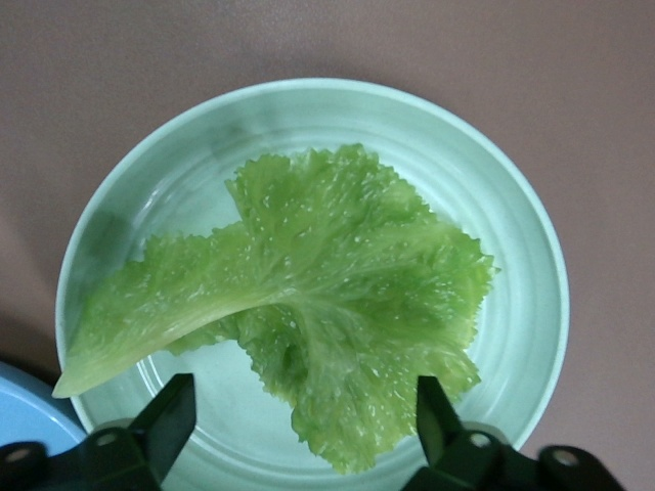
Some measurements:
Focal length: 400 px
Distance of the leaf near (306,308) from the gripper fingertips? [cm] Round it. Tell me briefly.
roughly 4cm
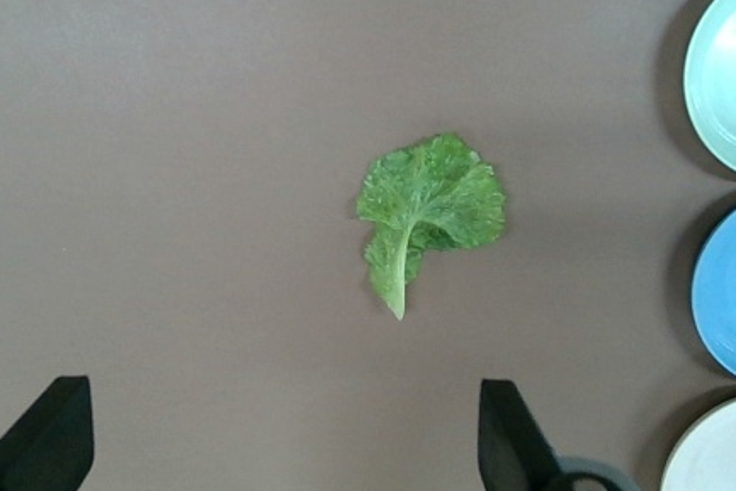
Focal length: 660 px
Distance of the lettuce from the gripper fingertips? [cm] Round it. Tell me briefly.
roughly 45cm
